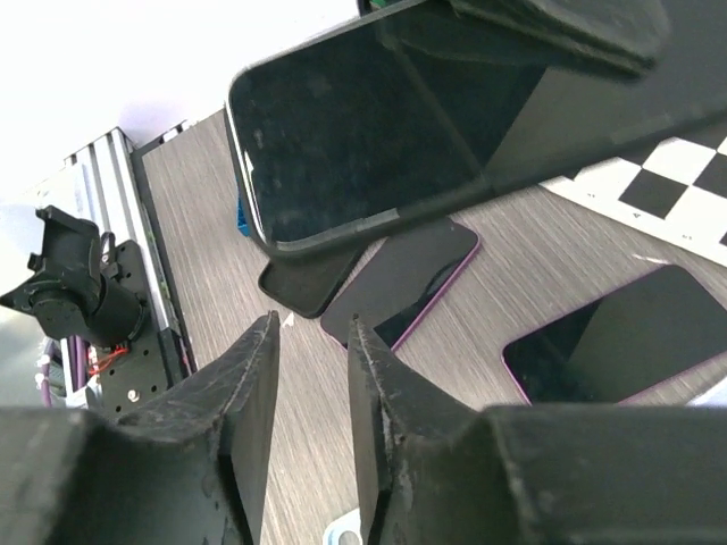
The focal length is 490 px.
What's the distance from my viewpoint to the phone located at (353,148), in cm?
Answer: 14.6 cm
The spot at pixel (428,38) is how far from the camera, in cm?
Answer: 15.4 cm
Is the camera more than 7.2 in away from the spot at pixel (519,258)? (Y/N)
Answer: Y
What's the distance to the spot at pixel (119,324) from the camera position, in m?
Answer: 0.442 m
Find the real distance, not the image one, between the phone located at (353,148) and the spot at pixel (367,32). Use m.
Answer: 0.042 m
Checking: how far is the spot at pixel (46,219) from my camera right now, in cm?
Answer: 37.3 cm
